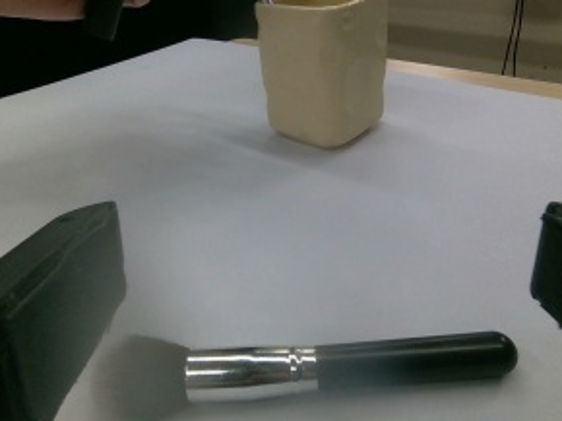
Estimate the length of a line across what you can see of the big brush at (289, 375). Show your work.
Real size ≈ 16.8 cm
Endpoints: (99, 377), (504, 373)
Size in pixels = sqrt((504 - 99)^2 + (377 - 373)^2) = 405 px
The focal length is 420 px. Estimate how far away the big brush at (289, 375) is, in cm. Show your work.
Distance from the camera = focal length * real size / size in pixels = 420 * 16.8 / 405 = 17.4 cm
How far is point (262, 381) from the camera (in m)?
0.163
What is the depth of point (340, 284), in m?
0.218
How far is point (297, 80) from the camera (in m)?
0.314
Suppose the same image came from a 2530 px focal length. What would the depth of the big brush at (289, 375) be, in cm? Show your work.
Distance from the camera = focal length * real size / size in pixels = 2530 * 16.8 / 405 = 104.9 cm
